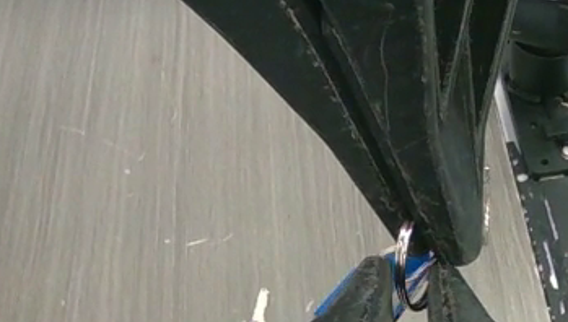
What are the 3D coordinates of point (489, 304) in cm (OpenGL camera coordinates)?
(15.2, -10.7, -50.2)

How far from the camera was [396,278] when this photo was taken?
141 mm

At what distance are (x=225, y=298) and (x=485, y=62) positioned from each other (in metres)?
0.443

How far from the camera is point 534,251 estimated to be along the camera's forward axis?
1.700ft

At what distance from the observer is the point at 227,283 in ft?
1.857

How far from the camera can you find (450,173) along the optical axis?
12.9cm

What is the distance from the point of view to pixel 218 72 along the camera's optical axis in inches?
27.79

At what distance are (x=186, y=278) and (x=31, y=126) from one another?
24.4 centimetres

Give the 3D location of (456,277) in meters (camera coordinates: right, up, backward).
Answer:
(0.033, -0.022, -0.129)

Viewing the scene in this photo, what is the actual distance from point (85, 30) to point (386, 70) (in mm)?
718

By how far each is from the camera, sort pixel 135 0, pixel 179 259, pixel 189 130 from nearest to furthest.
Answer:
1. pixel 179 259
2. pixel 189 130
3. pixel 135 0

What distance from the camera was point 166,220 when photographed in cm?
61.6

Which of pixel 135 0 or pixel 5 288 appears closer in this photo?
pixel 5 288

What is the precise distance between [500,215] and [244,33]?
18.59 inches

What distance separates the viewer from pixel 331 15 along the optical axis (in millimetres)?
103

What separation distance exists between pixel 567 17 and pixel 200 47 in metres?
0.377

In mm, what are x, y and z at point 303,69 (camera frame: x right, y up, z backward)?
(4, 15, -114)

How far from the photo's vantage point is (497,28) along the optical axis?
0.463ft

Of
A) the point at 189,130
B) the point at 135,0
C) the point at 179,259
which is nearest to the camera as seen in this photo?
the point at 179,259

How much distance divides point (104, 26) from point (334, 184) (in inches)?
12.99

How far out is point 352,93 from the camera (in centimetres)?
11.8

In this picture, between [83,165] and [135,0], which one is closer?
[83,165]

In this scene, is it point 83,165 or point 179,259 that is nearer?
point 179,259
